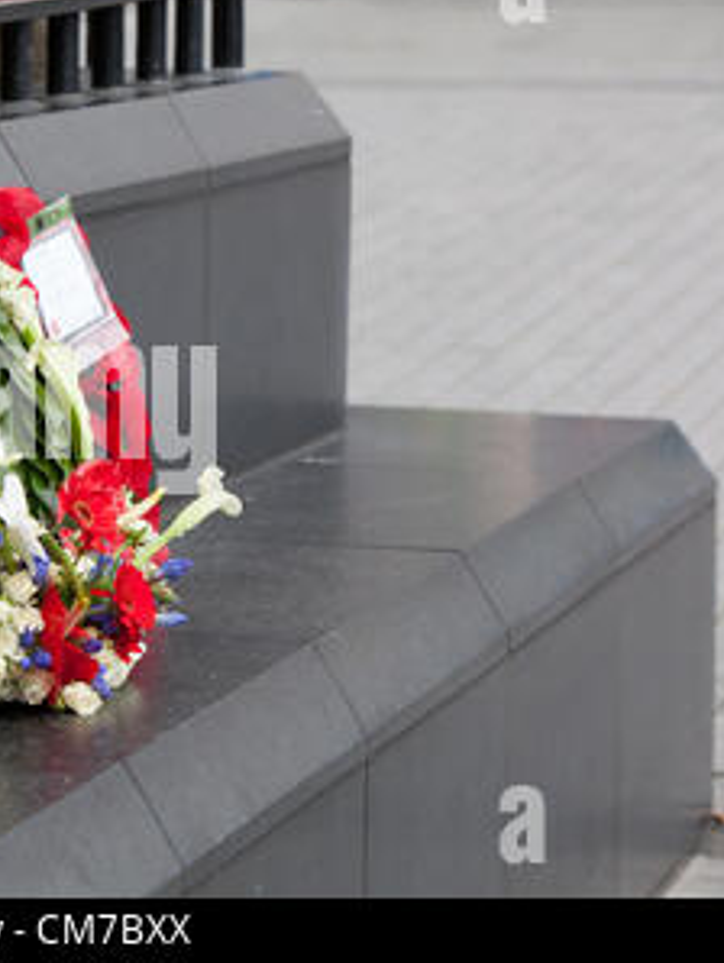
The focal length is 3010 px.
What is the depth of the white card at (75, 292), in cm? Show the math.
Endpoints: (40, 228), (100, 361)
Actual size ≈ 19.1 cm
Size in the image = √((100 - 40)² + (361 - 228)²) = 146 px
Depth = focal length · actual size / size in the image = 3010 · 19.1 / 146 = 393.8 cm
